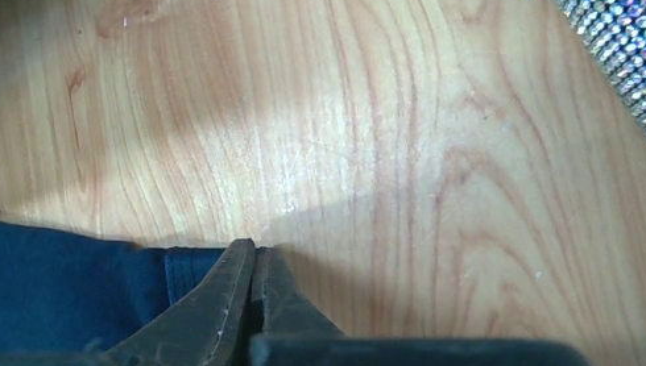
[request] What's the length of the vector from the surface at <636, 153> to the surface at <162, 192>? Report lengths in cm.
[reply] Roughly 12.3 centimeters in a straight line.
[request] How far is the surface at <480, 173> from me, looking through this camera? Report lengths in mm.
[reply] The depth is 136 millimeters.
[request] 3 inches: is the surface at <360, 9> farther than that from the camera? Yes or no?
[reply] Yes
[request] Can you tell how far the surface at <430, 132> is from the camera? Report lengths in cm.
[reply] The surface at <430, 132> sits about 14.0 centimeters away.
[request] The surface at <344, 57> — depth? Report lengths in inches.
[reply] The camera is 5.9 inches from the surface at <344, 57>.
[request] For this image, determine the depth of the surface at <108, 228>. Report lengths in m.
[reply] Somewhere near 0.174 meters.
